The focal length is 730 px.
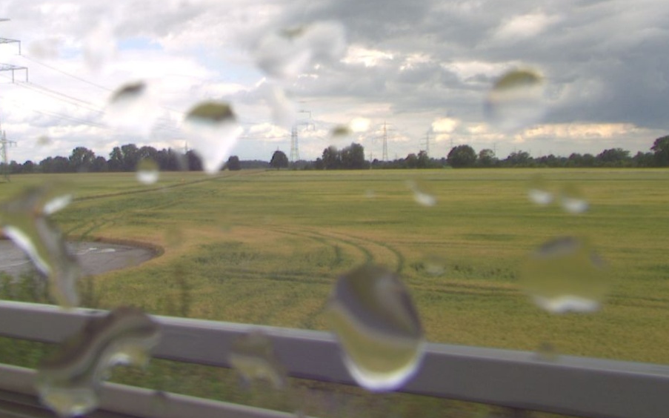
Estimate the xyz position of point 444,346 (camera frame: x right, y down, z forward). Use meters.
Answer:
(3.15, 3.90, 22.38)

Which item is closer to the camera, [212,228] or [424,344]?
[424,344]

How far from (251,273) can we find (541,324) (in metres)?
16.2

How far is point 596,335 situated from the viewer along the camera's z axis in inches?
939

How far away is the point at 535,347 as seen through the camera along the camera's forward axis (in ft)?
73.6

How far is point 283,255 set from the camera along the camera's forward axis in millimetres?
43485

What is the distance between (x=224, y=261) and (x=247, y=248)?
4.57 metres

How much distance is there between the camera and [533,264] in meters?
40.7

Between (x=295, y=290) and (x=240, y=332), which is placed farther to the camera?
(x=295, y=290)

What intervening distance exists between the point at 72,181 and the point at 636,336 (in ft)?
70.0

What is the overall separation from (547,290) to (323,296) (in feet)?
32.7

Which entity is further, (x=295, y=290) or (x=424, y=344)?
(x=295, y=290)

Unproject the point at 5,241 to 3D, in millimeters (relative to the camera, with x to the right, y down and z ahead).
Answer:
(-27551, 2692, 57777)

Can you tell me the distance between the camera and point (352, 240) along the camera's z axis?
53.5 m

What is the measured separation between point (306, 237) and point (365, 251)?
754 centimetres

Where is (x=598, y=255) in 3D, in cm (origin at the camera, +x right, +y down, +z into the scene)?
(1485, 253, 4461)

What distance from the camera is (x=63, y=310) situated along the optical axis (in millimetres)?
5887

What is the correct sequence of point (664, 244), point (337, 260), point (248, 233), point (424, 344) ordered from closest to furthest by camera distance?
point (424, 344) → point (337, 260) → point (664, 244) → point (248, 233)

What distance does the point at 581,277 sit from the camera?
36.9m

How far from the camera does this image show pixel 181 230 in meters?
60.0

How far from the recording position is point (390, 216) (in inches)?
3079

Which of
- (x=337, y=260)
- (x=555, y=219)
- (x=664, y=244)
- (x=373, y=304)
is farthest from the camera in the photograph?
(x=555, y=219)

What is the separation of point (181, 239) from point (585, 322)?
115 ft
